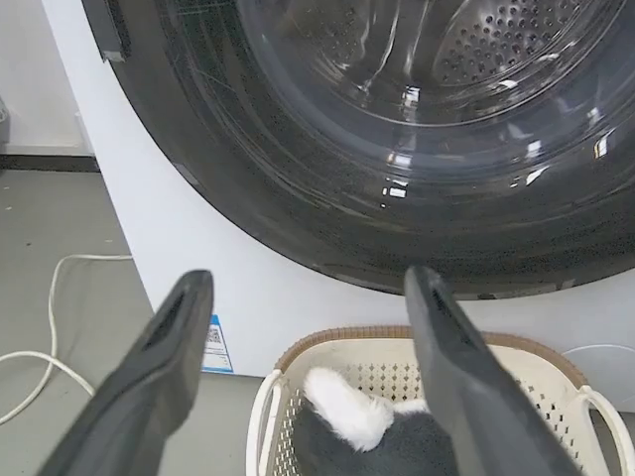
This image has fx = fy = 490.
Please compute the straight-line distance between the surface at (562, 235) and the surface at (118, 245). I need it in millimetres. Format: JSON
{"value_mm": 790}
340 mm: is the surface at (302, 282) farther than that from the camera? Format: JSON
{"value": true}
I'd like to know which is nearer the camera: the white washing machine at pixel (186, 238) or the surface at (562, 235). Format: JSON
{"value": "surface at (562, 235)"}
